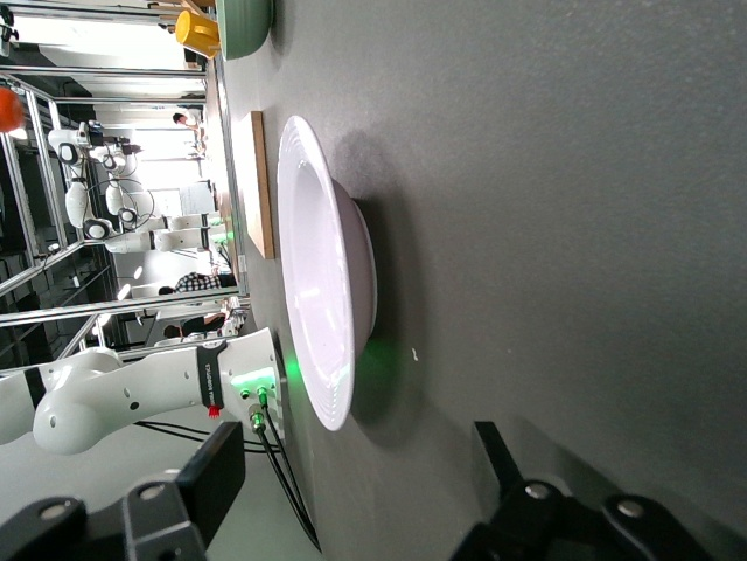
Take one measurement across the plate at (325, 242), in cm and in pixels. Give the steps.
Real span ≈ 16.3 cm
Edges: (313, 131), (345, 419)
Span in pixels = √((345 - 313)² + (419 - 131)²) = 290 px
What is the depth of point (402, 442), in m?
0.28
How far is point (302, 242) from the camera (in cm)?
39.0
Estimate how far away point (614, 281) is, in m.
0.12
